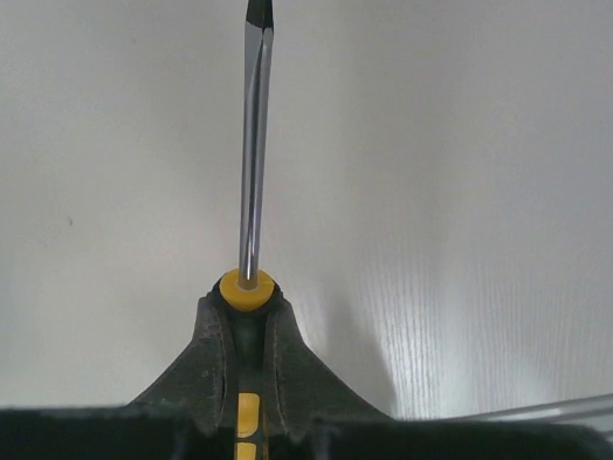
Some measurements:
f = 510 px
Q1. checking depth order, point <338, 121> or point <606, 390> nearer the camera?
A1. point <338, 121>

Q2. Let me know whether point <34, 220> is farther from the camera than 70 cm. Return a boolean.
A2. false

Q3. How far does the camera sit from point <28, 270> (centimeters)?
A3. 32.6 cm

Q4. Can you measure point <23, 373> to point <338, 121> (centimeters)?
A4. 30.8 cm

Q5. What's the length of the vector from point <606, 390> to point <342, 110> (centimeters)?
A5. 31.7 cm

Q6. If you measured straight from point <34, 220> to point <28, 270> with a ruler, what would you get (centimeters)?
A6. 4.2 cm

